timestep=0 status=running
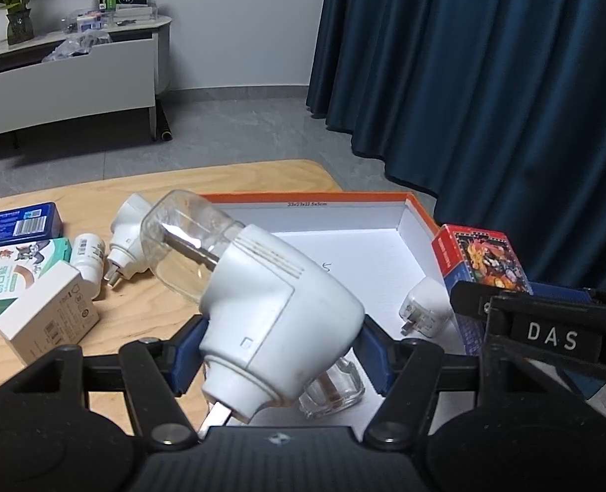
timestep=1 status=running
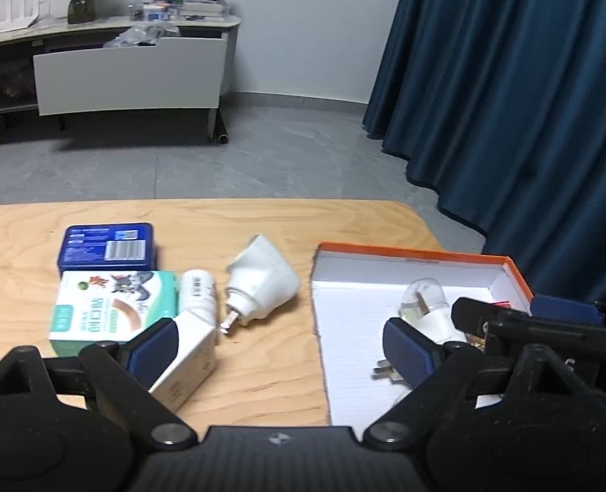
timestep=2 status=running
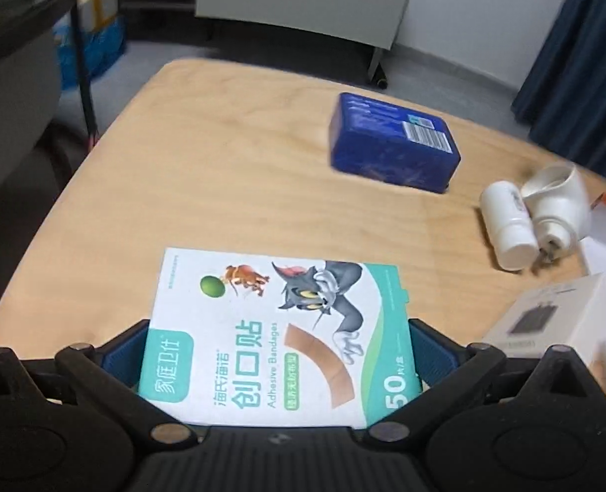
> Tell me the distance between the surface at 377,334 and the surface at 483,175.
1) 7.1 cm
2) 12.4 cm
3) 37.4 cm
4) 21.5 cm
4
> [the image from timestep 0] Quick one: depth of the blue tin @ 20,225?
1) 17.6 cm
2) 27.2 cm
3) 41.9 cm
2
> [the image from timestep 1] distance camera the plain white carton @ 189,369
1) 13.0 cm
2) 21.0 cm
2
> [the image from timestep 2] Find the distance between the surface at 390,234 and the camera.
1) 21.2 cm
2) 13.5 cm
1
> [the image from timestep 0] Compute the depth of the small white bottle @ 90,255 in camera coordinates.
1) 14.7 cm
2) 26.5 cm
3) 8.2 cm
2
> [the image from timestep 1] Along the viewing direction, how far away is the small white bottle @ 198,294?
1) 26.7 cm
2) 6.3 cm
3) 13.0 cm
1
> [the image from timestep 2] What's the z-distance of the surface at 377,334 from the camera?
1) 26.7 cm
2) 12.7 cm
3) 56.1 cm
2
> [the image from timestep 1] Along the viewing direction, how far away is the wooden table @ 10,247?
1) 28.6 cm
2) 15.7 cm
1
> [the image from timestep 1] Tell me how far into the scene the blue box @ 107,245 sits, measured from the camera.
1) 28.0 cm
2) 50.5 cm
1
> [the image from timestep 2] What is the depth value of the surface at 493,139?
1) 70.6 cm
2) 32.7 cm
2
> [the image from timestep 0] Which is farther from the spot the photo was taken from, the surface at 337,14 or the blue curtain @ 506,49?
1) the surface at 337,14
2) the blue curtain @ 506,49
1
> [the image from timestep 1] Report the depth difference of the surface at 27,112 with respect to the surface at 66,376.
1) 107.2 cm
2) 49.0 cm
1
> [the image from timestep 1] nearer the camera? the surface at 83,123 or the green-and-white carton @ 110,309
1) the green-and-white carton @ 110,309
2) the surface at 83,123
1
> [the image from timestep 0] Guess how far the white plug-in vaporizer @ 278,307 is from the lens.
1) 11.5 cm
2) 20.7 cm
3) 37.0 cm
1
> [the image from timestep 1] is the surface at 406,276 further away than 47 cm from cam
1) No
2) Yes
1
